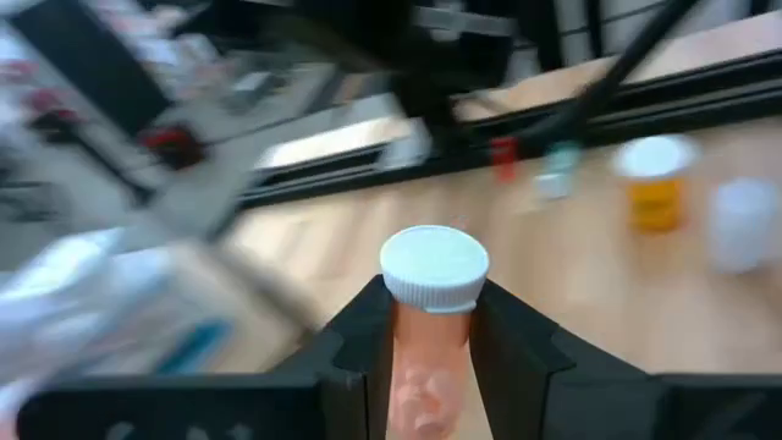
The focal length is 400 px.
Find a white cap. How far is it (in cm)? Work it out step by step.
Position in the image: (433, 257)
Endpoints: (381, 250), (483, 284)
Size in the image = √((483 - 381)² + (284 - 250)²) = 108 px
True size ≈ 2.7 cm
Distance = focal length · true size / size in the image = 400 · 2.7 / 108 = 10.0 cm
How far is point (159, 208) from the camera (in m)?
3.026
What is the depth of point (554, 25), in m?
0.712
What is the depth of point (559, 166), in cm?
38.4
